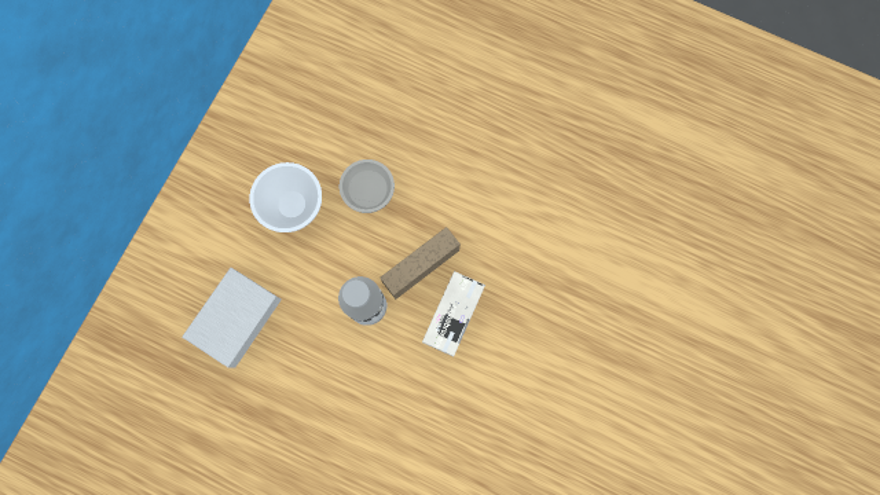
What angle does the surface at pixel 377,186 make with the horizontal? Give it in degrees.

0°

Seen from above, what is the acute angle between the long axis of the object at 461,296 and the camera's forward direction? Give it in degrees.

23°

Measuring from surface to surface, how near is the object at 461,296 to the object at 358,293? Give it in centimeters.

6.0 centimeters

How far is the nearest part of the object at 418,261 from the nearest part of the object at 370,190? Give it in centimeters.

7.7 centimeters

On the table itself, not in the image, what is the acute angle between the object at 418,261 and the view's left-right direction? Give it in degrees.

38°

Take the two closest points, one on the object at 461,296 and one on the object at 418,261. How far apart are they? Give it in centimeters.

1.9 centimeters

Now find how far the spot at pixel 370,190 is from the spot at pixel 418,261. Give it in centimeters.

13.2 centimeters

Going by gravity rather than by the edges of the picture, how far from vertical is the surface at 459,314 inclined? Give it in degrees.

90°

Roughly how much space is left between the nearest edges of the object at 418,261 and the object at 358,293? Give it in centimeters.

0.8 centimeters

